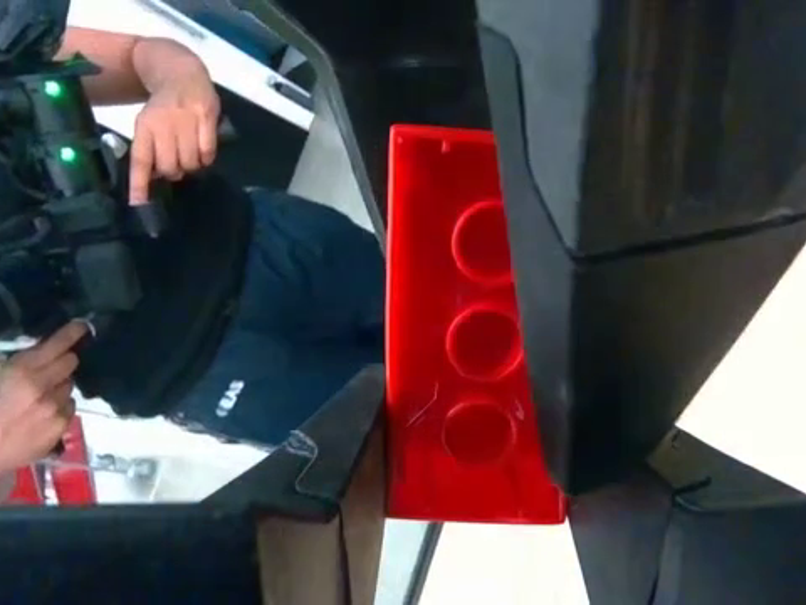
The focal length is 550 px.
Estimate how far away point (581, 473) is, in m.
0.068
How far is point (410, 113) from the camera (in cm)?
10.0
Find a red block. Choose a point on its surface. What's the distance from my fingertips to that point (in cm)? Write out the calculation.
Where the fingertips would meet: at (479, 392), depth ≈ 10.9 cm
Red block: at (469, 476), depth ≈ 8.7 cm
Ahead = object depth − fingertip depth = 8.7 − 10.9 = -2.2 cm
Right of the fingertips ≈ -0.4 cm
Down from the fingertips ≈ 1.0 cm
Distance = √(ahead² + right² + down²) = √((-2.2)² + (-0.4)² + 1.0²) = 2.4 cm
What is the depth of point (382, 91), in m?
0.098
